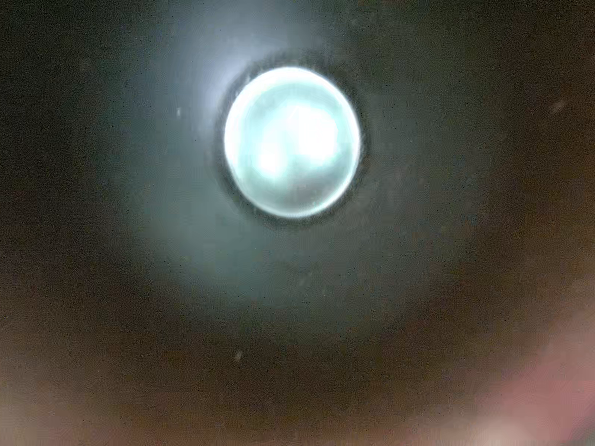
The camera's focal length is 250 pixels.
distance from camera to the spot at pixel (350, 415)?
roughly 0.064 m
Could you check if the spot at pixel (378, 417) is closer to the camera than 0.1 m? Write 1 for yes and 0 for no.
1
Compute the depth of the spot at pixel (350, 358) in camera coordinates.
roughly 0.076 m
I want to know how far the spot at pixel (378, 395) is from the camera.
roughly 0.065 m
What's the camera depth reading for the spot at pixel (242, 410)?
roughly 0.066 m
